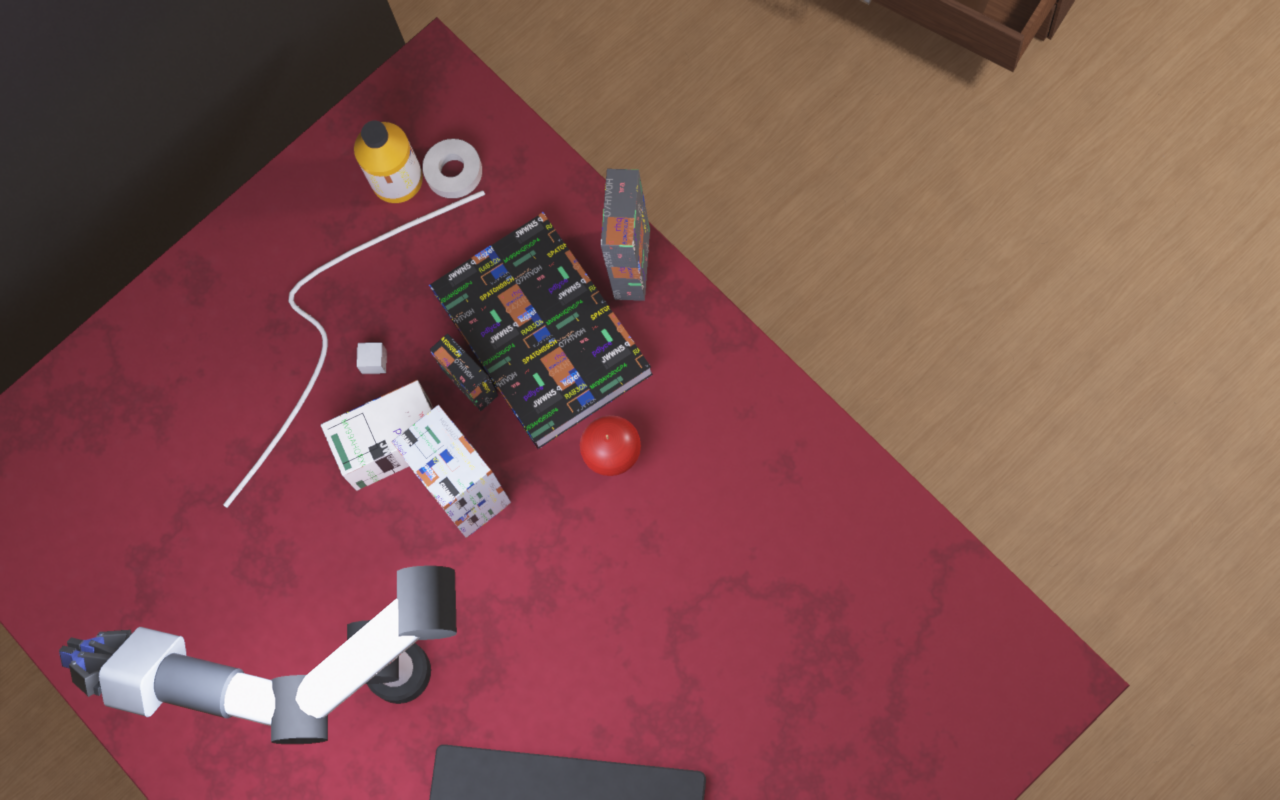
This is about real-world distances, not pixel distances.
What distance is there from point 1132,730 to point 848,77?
3.821 ft

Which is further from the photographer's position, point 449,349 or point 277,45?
point 277,45

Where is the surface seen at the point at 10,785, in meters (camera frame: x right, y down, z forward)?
(-0.984, 0.603, 2.920)

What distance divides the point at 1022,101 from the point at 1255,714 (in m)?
1.060

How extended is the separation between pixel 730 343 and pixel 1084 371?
974 mm

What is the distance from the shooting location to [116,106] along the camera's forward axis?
2.310m

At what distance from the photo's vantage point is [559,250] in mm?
2233

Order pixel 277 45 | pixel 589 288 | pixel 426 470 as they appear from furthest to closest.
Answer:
1. pixel 277 45
2. pixel 589 288
3. pixel 426 470

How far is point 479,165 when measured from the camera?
2.284 meters

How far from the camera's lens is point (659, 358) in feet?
7.271

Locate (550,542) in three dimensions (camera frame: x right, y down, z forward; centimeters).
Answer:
(-10.4, 16.5, 216.2)

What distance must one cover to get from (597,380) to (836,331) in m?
0.929

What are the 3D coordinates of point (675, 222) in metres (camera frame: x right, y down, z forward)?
(0.059, -0.295, 3.106)

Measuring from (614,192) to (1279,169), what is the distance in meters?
1.452

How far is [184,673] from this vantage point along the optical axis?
5.988 feet

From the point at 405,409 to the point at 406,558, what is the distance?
0.575 feet

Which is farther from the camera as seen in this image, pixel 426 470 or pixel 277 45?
pixel 277 45

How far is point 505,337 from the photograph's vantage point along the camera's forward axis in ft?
7.239

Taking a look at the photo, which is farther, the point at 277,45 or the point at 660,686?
the point at 277,45

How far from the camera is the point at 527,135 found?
231.2 centimetres

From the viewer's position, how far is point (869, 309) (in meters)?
3.037

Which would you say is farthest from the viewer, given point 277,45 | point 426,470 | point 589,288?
point 277,45

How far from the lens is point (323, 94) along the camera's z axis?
2.650 metres
